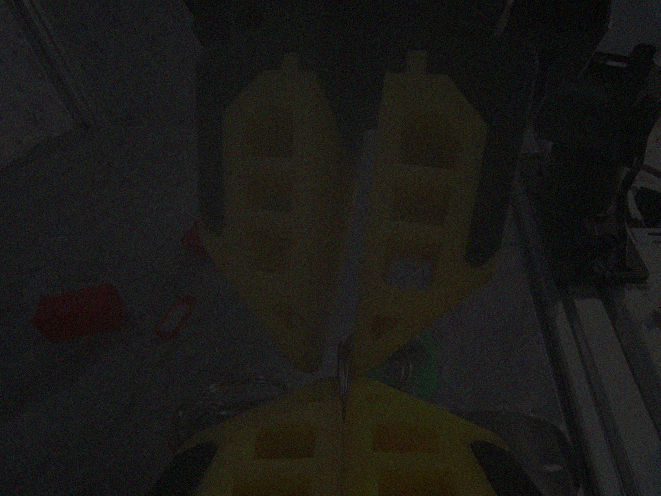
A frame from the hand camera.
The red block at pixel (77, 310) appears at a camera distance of 33.0 cm.
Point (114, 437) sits 27.6 cm from the camera.
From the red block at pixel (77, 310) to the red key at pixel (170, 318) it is 7.3 cm.
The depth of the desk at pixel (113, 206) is 49.9 cm.
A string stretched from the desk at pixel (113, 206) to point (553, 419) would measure 50.5 cm.
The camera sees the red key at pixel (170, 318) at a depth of 34.8 cm.
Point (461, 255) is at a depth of 7.6 cm.
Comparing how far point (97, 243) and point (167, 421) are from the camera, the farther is point (97, 243).
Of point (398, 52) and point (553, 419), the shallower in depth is point (398, 52).
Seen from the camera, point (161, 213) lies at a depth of 47.7 cm.
